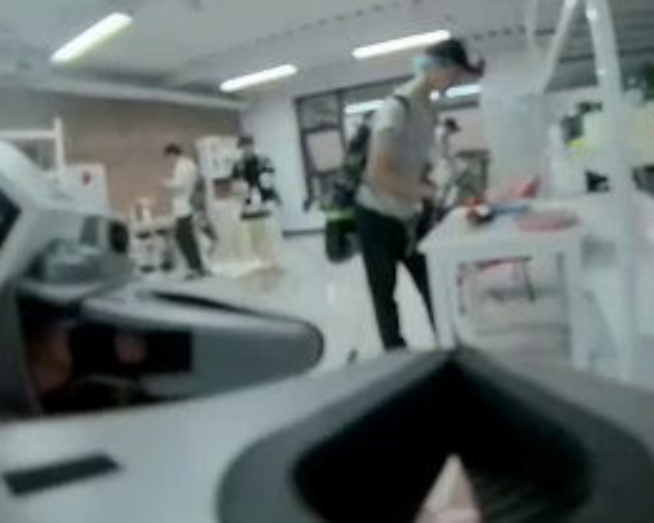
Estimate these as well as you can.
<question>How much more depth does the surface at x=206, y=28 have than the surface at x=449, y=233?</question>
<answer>2.43 metres behind.</answer>
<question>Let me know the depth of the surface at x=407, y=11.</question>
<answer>Looks like 3.44 metres.</answer>
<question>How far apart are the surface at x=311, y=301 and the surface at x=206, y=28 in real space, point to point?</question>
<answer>Estimated: 3.19 metres.</answer>
